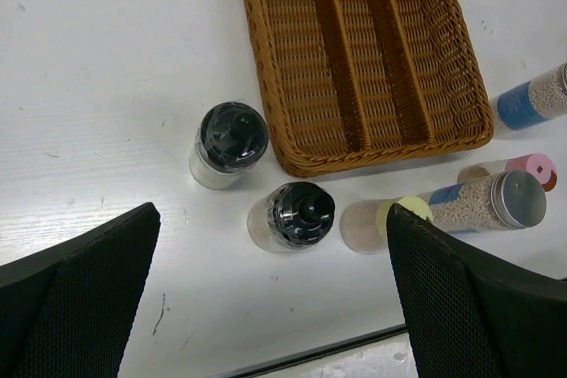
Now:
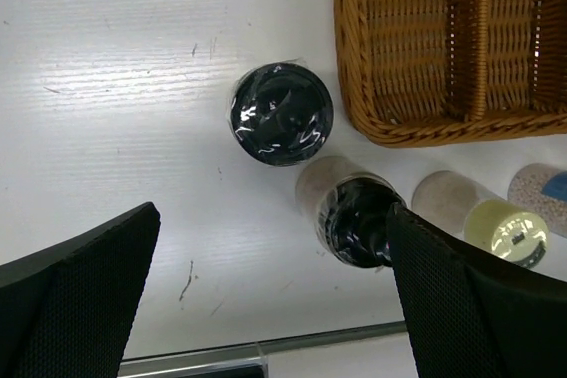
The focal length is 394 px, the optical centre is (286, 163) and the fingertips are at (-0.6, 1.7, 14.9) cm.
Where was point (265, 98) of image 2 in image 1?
[223, 120]
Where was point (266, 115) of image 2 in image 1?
[224, 133]
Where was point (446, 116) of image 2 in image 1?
[348, 152]
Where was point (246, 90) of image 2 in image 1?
[208, 120]
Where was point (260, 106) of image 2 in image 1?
[220, 126]
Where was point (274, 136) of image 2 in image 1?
[230, 146]
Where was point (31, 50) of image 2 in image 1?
[39, 128]
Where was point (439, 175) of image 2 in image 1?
[356, 204]
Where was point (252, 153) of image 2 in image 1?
[216, 161]
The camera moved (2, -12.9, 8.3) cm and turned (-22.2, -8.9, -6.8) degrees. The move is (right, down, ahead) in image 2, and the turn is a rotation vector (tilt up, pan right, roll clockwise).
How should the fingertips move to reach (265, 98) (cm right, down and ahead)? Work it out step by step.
Same point in image 1: (223, 120)
Lens distortion: small
Corrected for the turn = (223, 120) rotated by (22.2, 8.9, 6.8) degrees = (297, -53)
Parallax in y = -53 − 98 = -151 px
Pixels from centre = -53 − 163 = -216 px
Depth = (focal length × move down − pixels from centre × move ahead) ÷ parallax = (394 × (-12.9) − (-216) × 8.3) ÷ (-151) = (-5082.6 − (-1792.8)) ÷ (-151) = -3289.8 ÷ (-151) = 21.8 cm
Right of the camera = (x − centre x) × depth ÷ focal length = (265 − 286) × 21.8 ÷ 394 = -1.2 cm
Down from the camera = (y − centre y) × depth ÷ focal length = (98 − 163) × 21.8 ÷ 394 = -3.6 cm
Offset = (right, down, depth) − fingertips = (-1.2, -3.6, 21.8) − (-0.6, 1.7, 14.9) = (-0.6, -5.3, 6.9) cm
Between the fingers? no
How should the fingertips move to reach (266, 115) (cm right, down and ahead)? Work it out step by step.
Same point in image 1: (224, 133)
Lens distortion: small
Corrected for the turn = (224, 133) rotated by (22.2, 8.9, 6.8) degrees = (297, -37)
Parallax in y = -37 − 115 = -152 px
Pixels from centre = -37 − 163 = -200 px
Depth = (focal length × move down − pixels from centre × move ahead) ÷ parallax = (394 × (-12.9) − (-200) × 8.3) ÷ (-152) = (-5082.6 − (-1660)) ÷ (-152) = -3422.6 ÷ (-152) = 22.5 cm
Right of the camera = (x − centre x) × depth ÷ focal length = (266 − 286) × 22.5 ÷ 394 = -1.1 cm
Down from the camera = (y − centre y) × depth ÷ focal length = (115 − 163) × 22.5 ÷ 394 = -2.7 cm
Offset = (right, down, depth) − fingertips = (-1.1, -2.7, 22.5) − (-0.6, 1.7, 14.9) = (-0.5, -4.4, 7.6) cm
Between the fingers? no
